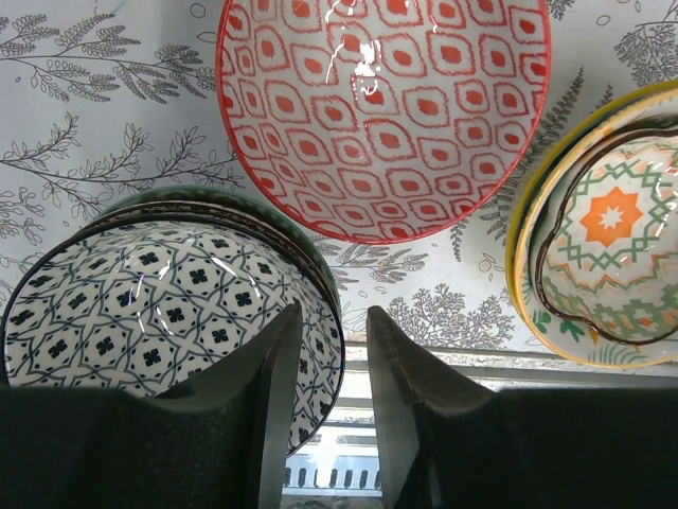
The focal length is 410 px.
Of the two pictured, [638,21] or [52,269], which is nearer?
[52,269]

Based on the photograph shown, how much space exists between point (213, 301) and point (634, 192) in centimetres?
20.3

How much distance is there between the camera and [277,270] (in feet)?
0.570

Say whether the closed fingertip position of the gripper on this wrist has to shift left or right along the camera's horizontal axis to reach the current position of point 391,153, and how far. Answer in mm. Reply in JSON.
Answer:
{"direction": "right", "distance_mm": 27}

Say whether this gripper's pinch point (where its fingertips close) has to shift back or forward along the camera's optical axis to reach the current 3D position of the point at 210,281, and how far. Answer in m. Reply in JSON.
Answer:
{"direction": "forward", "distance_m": 0.035}

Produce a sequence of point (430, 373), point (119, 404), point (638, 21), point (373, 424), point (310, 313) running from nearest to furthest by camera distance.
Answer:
point (119, 404) < point (430, 373) < point (310, 313) < point (638, 21) < point (373, 424)

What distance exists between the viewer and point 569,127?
20.9 cm

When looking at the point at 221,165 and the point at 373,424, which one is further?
the point at 373,424

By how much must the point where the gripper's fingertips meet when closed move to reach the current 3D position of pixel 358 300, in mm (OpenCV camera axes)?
(13, 5, 88)

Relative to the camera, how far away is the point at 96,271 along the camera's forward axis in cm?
15.3

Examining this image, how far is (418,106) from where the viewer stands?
0.190 meters

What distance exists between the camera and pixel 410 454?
0.061 meters

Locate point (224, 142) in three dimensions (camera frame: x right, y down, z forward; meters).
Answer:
(-0.057, -0.057, 0.200)

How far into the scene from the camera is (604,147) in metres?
0.150

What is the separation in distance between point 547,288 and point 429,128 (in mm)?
91

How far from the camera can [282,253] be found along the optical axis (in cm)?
13.9

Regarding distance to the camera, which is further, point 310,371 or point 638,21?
point 638,21

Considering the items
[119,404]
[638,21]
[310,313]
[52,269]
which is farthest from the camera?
[638,21]

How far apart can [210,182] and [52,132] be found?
0.075 meters

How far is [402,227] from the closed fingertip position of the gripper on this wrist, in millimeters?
46

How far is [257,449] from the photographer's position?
7.2 centimetres

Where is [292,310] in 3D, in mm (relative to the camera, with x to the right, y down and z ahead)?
(-16, 17, 136)

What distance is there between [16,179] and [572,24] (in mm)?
277

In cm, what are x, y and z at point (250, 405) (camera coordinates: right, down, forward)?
(-1.5, 2.4, 6.8)

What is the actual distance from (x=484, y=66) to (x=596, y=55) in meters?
0.073

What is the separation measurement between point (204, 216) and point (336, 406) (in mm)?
175

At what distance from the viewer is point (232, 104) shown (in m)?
0.143
